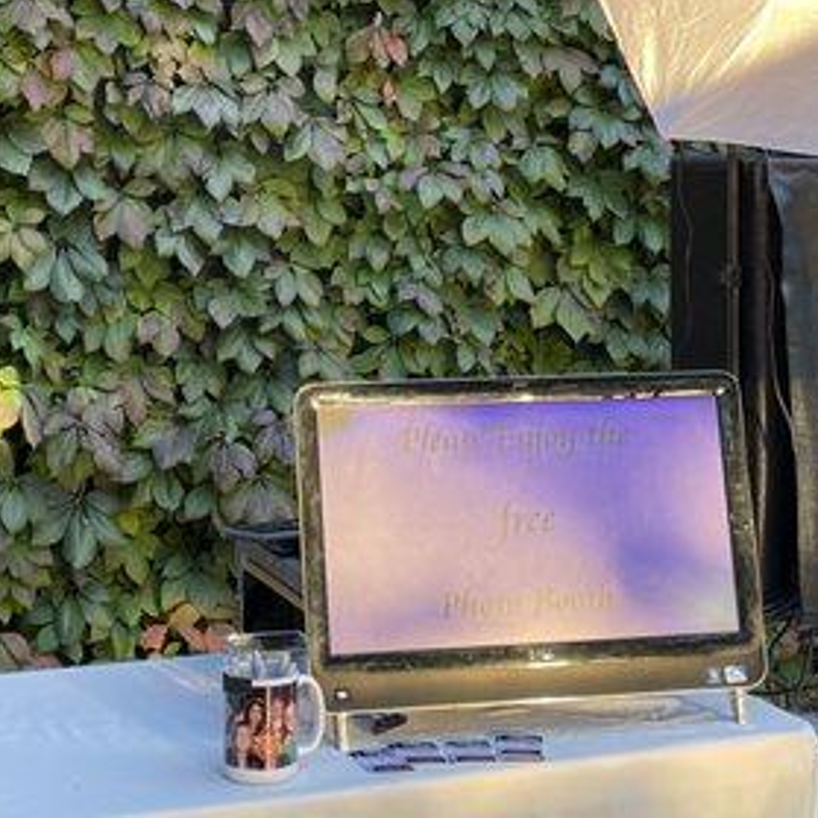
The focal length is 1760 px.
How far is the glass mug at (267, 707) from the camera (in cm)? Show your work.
Endpoints: (273, 632), (273, 782)
Real span: about 15.8 cm
Span in pixels = 782 - 632 = 150 px
Depth = focal length * real span / span in pixels = 1760 * 15.8 / 150 = 185.4 cm
